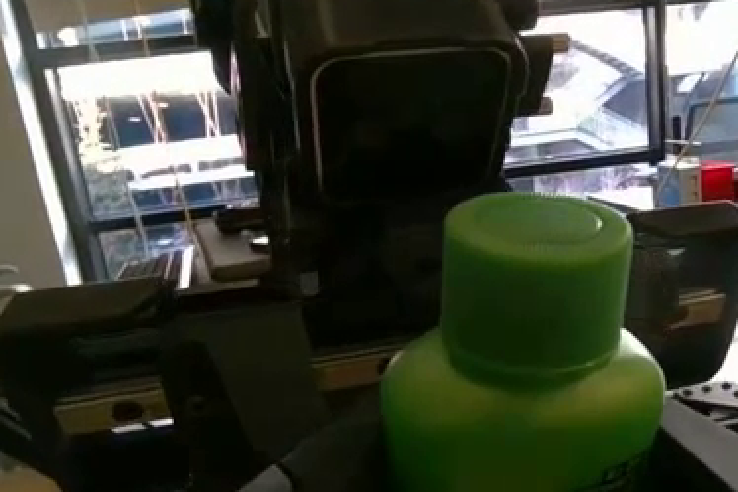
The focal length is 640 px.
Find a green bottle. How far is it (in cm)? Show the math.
Location: (523, 392)
Opposite edges: (385, 421), (658, 421)
Apparent span = 658 − 385 = 273 px
Physical span ≈ 3.4 cm
Distance = focal length × physical span / apparent span = 640 × 3.4 / 273 = 8.0 cm
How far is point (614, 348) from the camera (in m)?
0.078
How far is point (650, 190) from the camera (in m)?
2.596
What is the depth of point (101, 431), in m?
0.143
